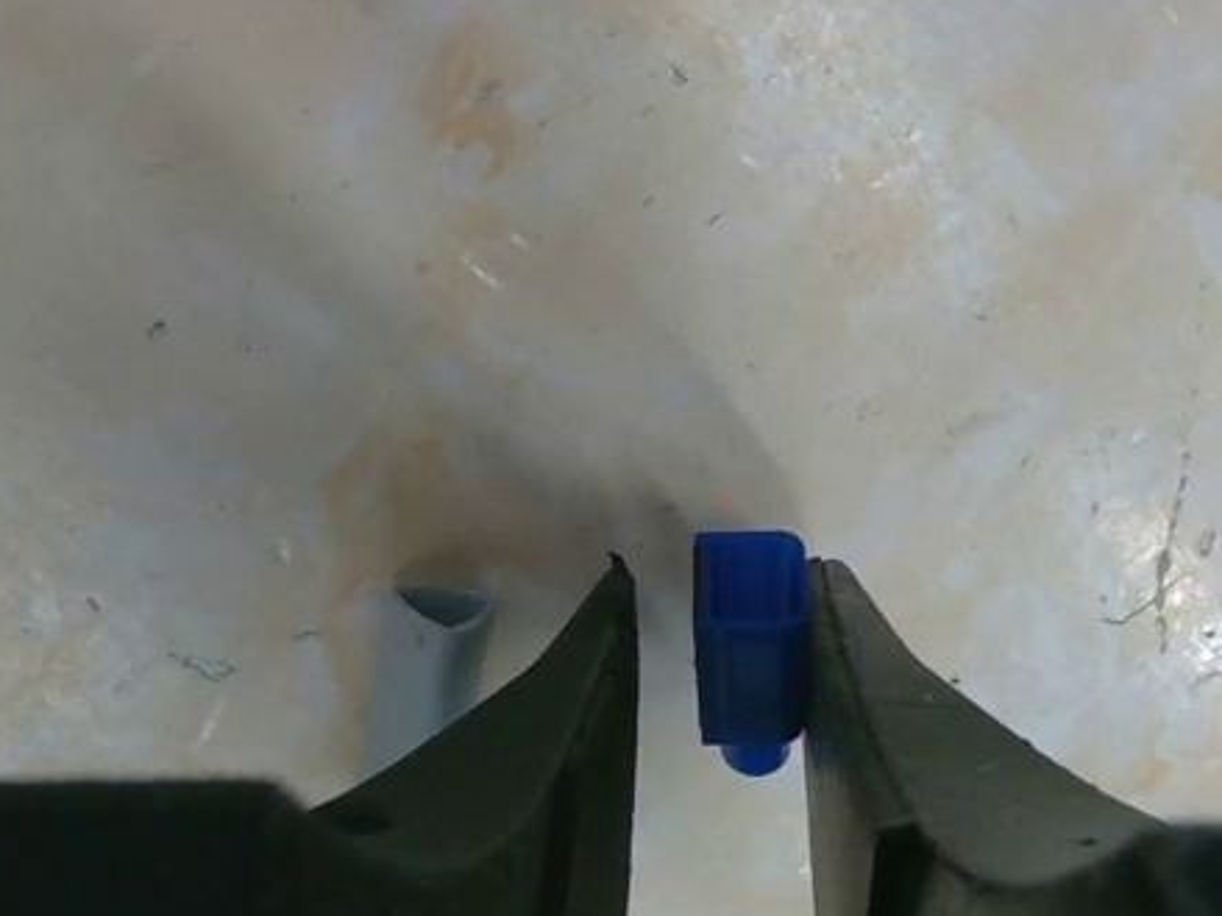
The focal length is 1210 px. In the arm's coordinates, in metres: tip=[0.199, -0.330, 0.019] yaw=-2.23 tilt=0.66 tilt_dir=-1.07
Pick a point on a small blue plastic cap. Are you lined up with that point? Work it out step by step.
Small blue plastic cap: at (750, 644)
Where the gripper would land if lowered vertically: (729, 590)
Error right in the picture: about -0.003 m
Error up in the picture: about 0.001 m
Picture right, in the arm's axes = (cos(yaw), sin(yaw)) = (cos(-2.23), sin(-2.23)) = (-0.612, -0.790)
Picture up, in the arm's axes = (-sin(yaw), cos(yaw)) = (0.790, -0.612)
Move = error right * picture right + error up * picture up = -0.003 * (-0.612, -0.790) + 0.001 * (0.790, -0.612) = (0.003, 0.002) m
Goal = tip + move = (0.199, -0.330) + (0.003, 0.002) = (0.202, -0.328) m
Distance to move = sqrt(0.003^2 + 0.002^2) = 0.004 m
Lined up (within 0.02 m)? 0.004 < 0.02, so yes
